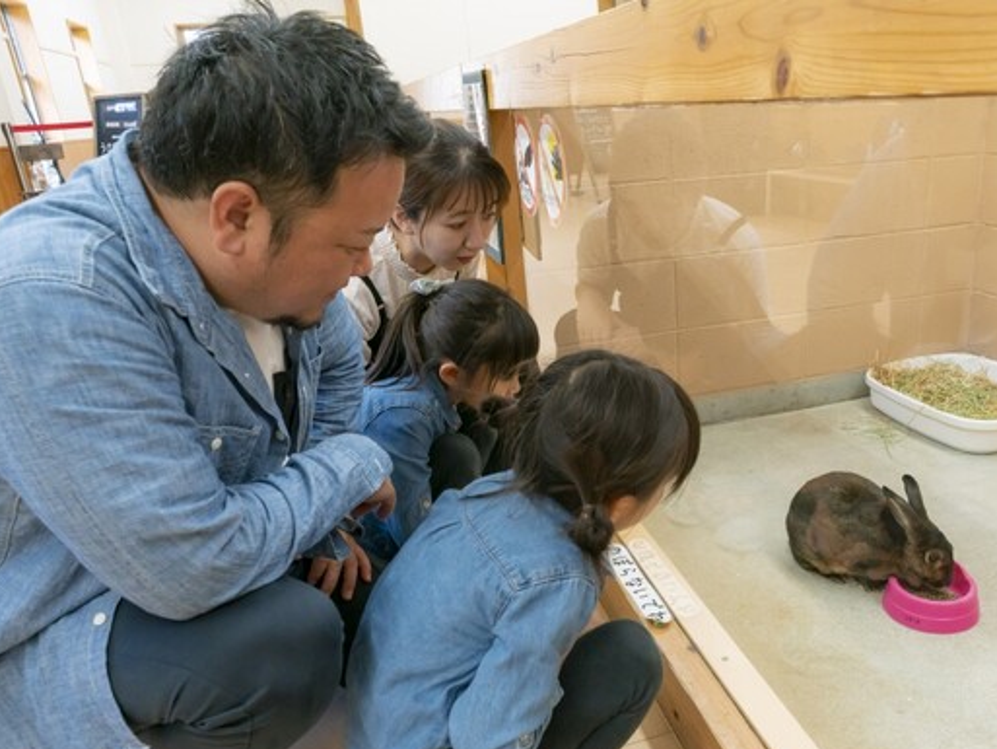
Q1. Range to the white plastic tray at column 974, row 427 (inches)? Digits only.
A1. 85.0

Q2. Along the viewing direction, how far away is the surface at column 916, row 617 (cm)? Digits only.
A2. 163.8

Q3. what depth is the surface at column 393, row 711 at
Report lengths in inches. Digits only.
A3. 42.2

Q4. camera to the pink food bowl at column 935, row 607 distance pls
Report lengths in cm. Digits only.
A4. 162.1

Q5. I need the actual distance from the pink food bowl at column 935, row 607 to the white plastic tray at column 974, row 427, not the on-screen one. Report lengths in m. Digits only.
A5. 0.656

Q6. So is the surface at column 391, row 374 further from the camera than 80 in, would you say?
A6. no

